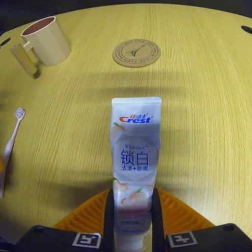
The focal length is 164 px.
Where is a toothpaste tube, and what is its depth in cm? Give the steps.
Location: (135, 147)
Opposite edges: (113, 173), (156, 174)
Span in the image = sqrt((156 - 113)^2 + (174 - 173)^2) = 43 px
True span: about 3.2 cm
Depth = focal length * true span / span in the image = 164 * 3.2 / 43 = 12.2 cm
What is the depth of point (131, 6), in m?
0.40
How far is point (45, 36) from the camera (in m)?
0.24
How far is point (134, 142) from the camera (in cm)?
11.6
